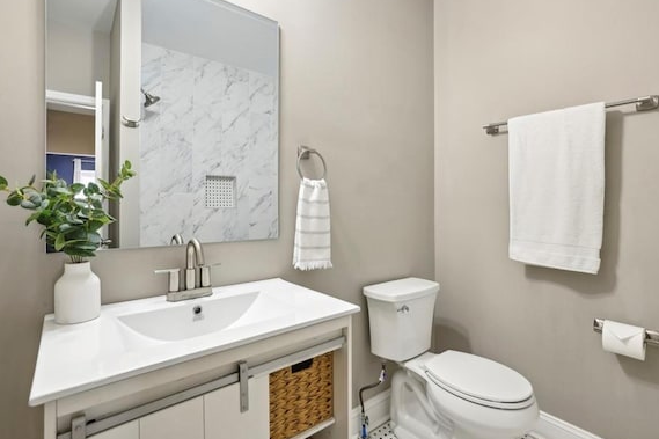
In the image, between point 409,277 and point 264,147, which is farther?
point 409,277

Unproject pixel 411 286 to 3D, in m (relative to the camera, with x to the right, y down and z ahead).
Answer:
(0.41, 0.34, 1.73)

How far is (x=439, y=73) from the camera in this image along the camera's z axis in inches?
82.0

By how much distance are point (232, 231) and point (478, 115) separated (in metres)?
1.50

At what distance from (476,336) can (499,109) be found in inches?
49.5

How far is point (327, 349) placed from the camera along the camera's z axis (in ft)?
3.46

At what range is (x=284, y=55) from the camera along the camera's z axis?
1.43 metres

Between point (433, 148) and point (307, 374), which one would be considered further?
point (433, 148)

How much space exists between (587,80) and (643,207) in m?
0.60

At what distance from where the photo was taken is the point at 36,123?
91 centimetres

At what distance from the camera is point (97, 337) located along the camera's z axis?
79 centimetres

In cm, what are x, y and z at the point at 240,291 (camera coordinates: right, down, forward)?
(-33, 26, 121)

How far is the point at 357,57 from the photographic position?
169 centimetres

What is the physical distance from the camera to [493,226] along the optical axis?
1.86m

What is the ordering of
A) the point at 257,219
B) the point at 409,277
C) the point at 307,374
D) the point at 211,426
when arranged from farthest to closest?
the point at 409,277, the point at 257,219, the point at 307,374, the point at 211,426

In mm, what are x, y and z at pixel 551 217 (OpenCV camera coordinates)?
(1008, -12, 1573)

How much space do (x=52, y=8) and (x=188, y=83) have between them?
41 centimetres

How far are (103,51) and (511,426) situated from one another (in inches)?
73.2

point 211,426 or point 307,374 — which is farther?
point 307,374

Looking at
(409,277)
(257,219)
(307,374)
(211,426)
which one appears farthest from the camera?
(409,277)

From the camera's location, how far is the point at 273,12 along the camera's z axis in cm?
139

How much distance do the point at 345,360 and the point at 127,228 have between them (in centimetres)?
83

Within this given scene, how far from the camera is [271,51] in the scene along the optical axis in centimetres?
138
